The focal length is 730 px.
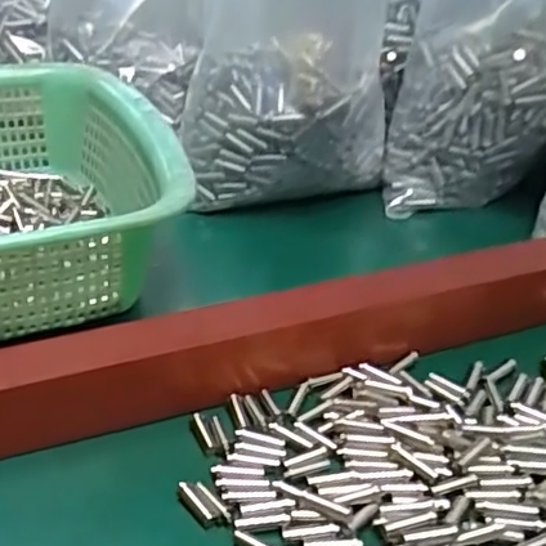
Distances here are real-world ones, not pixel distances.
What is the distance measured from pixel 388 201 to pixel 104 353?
0.898ft

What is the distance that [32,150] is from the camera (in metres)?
0.492

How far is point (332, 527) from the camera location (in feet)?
0.880

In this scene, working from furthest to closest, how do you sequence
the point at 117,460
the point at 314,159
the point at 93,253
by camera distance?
the point at 314,159
the point at 93,253
the point at 117,460

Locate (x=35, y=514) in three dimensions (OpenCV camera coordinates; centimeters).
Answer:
(-9.3, 9.5, 27.0)

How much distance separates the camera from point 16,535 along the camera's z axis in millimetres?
261

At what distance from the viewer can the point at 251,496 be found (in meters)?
0.279

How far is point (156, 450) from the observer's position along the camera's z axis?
0.303 m

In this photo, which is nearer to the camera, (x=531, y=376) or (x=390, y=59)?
(x=531, y=376)

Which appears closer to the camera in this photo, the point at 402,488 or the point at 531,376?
the point at 402,488

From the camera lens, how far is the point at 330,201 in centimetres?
51.8

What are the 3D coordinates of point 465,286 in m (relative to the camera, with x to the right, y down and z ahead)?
(0.089, 0.008, 0.366)

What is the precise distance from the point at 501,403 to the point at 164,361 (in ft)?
0.501

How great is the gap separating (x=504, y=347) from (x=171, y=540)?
0.653 ft

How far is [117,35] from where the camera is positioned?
0.510 m

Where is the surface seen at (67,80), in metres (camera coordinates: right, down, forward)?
(-0.131, -0.121, 0.470)

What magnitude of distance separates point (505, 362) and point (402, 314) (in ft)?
0.173

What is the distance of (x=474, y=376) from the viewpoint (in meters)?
0.356

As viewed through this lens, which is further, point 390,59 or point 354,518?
point 390,59

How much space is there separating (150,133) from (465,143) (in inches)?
7.98

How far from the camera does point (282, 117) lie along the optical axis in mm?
455

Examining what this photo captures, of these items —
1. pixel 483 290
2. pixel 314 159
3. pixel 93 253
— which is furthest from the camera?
pixel 314 159

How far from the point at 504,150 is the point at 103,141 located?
249 mm
